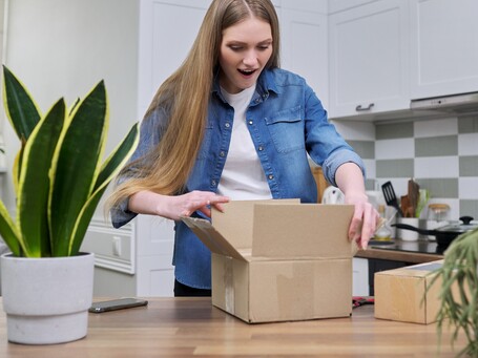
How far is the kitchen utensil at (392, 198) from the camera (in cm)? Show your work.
Opposite edges: (387, 181), (401, 217)
True span across the line of sight ≈ 20.1 cm
Span in the image = √((401 − 387)² + (217 − 181)²) = 39 px
Focal length ≈ 650 px
Depth = focal length × true span ÷ span in the image = 650 × 20.1 ÷ 39 = 335.0 cm
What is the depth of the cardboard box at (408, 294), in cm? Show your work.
Opposite edges: (374, 291), (440, 291)
True span across the line of sight ≈ 11.8 cm
Span in the image = 440 − 374 = 66 px
Depth = focal length × true span ÷ span in the image = 650 × 11.8 ÷ 66 = 116.2 cm
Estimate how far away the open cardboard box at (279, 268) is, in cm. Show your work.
Opposite edges: (183, 222), (350, 222)
True span across the line of sight ≈ 29.6 cm
Span in the image = 350 − 183 = 167 px
Depth = focal length × true span ÷ span in the image = 650 × 29.6 ÷ 167 = 115.2 cm
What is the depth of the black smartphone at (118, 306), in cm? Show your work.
Opposite edges: (89, 309), (147, 300)
True span across the line of sight ≈ 11.6 cm
Span in the image = √((147 − 89)² + (309 − 300)²) = 59 px
Depth = focal length × true span ÷ span in the image = 650 × 11.6 ÷ 59 = 127.8 cm
